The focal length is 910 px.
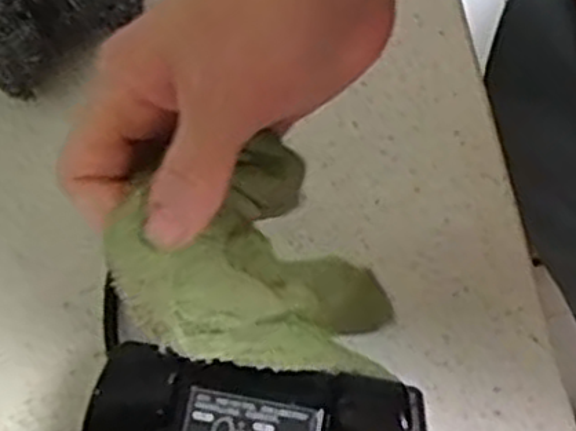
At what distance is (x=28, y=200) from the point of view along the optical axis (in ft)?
1.585

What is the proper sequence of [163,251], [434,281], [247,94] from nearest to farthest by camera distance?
[247,94]
[163,251]
[434,281]

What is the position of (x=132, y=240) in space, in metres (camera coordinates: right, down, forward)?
(-0.050, 0.008, 0.304)

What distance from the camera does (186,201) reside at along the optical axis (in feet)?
0.957

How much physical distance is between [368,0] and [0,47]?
23.9 centimetres

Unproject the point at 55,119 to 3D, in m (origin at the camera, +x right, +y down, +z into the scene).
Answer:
(-0.124, -0.052, 0.496)

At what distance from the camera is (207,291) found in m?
0.309

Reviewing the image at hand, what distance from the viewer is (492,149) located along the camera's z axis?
47.1cm

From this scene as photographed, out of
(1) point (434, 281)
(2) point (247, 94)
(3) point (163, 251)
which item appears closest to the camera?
(2) point (247, 94)

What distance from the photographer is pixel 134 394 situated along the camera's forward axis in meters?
0.382

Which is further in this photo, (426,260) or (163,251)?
(426,260)

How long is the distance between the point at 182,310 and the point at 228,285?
0.056 feet

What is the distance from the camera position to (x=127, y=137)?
0.308m

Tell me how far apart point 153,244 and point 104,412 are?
10.6cm

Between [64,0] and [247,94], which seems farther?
[64,0]

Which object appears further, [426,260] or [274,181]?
[426,260]

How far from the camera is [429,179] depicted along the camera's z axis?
469 mm

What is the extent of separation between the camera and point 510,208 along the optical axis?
463mm

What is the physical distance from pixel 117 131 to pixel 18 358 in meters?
0.201

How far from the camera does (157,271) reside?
0.304m

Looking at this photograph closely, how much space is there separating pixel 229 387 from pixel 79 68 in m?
0.209

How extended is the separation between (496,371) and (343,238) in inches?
3.94

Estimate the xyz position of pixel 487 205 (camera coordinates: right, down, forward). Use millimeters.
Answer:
(103, -5, 464)
